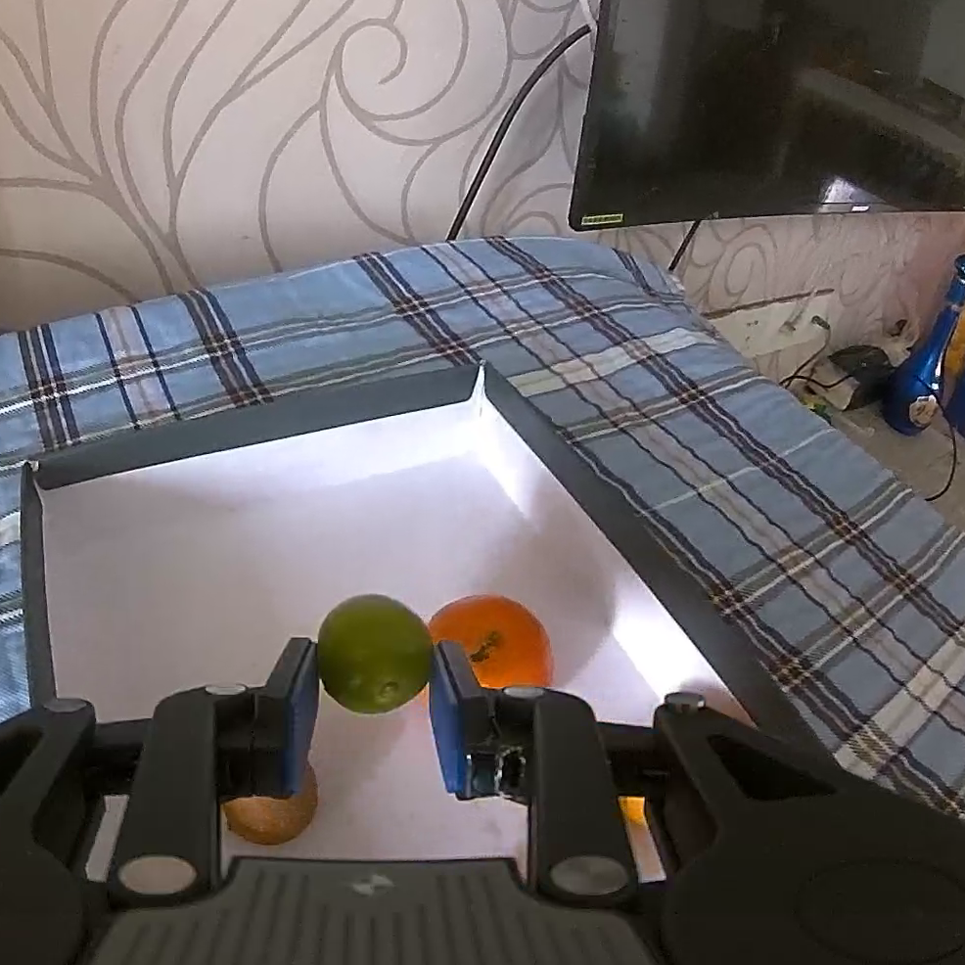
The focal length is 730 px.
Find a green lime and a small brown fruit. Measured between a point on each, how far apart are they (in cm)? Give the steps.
Green lime: pixel (375, 652), depth ≈ 14.4 cm
Small brown fruit: pixel (268, 815), depth ≈ 16.0 cm
Difference across the image ≈ 5.1 cm
Depth difference = 16.0 − 14.4 = 1.6 cm
Total distance = √(difference across the image² + depth difference²) = √(5.1² + 1.6²) = 5.3 cm
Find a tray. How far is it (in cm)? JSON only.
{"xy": [279, 548], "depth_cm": 24.6}
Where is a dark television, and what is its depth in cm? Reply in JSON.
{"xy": [798, 50], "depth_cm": 48.4}
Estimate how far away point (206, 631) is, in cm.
22.0
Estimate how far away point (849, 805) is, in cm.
6.2
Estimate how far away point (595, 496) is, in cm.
22.6
